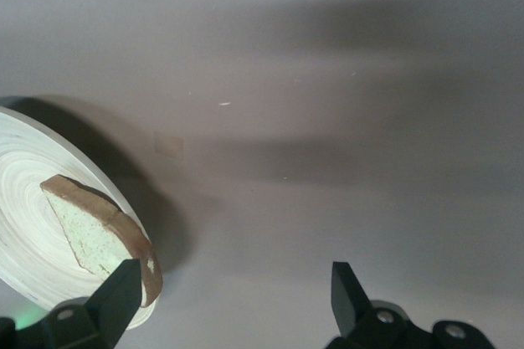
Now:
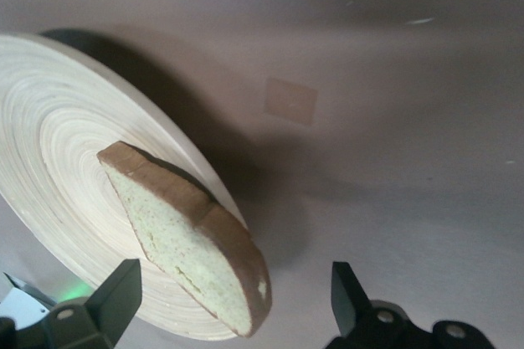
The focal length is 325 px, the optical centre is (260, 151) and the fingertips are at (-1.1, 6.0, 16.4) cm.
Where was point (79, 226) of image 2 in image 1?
[22, 247]
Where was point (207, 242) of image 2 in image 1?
[112, 235]
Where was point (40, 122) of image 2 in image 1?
out of view
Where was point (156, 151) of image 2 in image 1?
[84, 180]
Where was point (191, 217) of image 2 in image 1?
[103, 220]
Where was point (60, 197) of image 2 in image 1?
[6, 223]
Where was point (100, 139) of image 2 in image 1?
[42, 173]
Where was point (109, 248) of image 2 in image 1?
[48, 264]
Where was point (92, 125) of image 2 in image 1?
[36, 163]
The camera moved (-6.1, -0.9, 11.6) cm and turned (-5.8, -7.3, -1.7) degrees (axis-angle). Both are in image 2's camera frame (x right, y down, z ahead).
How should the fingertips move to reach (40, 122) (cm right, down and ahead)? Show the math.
In image 1: out of view, so can't triangulate
Estimated depth: about 27.0 cm
Right of the camera: about -18.5 cm
Down from the camera: about -2.4 cm
From the fingertips = (right, down, depth) - fingertips = (-18.5, -2.4, 27.0) - (-1.1, 6.0, 16.4) = (-17.4, -8.4, 10.6) cm
Between the fingers? no
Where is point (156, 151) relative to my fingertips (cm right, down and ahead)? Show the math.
In image 1: (84, 180)
Lens distortion: small, but the parallax is too slight for a reliable depth
Estimated depth: about 20.8 cm
Right of the camera = (x - centre x) * depth / focal length = (156 - 260) * 20.8 / 325 = -6.7 cm
Down from the camera = (y - centre y) * depth / focal length = (151 - 151) * 20.8 / 325 = 0.0 cm
From the fingertips = (right, down, depth) - fingertips = (-6.7, 0.0, 20.8) - (-1.1, 6.0, 16.4) = (-5.6, -6.0, 4.4) cm
Between the fingers? no
